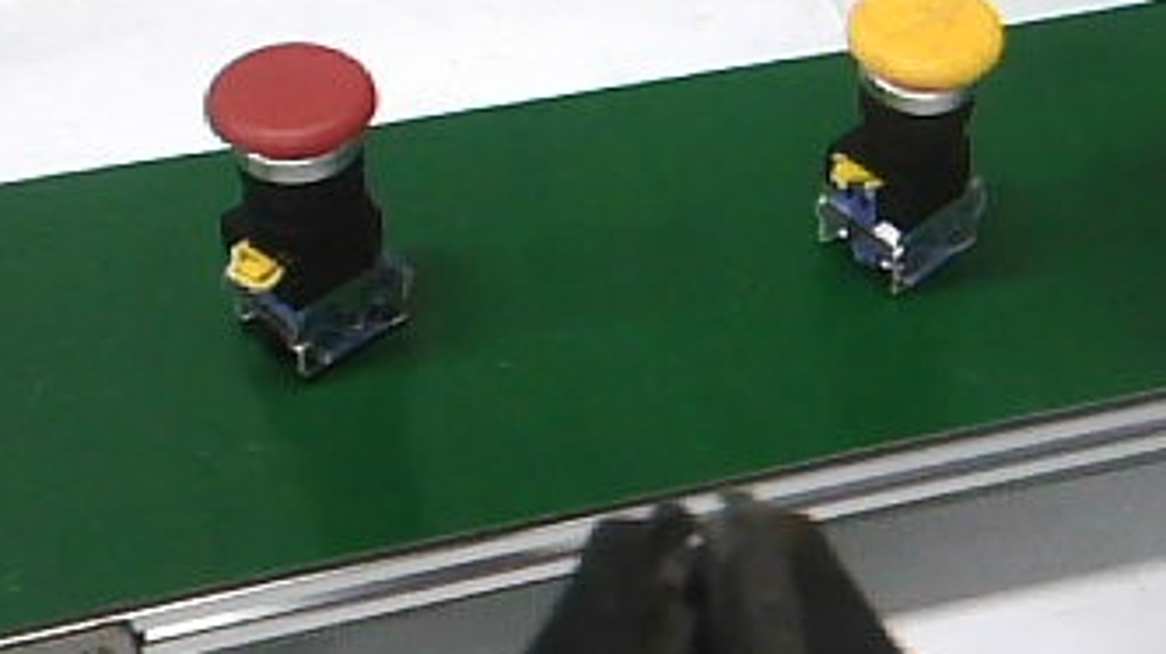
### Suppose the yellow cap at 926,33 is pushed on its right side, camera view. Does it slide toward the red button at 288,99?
yes

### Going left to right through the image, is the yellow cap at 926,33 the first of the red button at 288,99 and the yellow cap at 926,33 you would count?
no

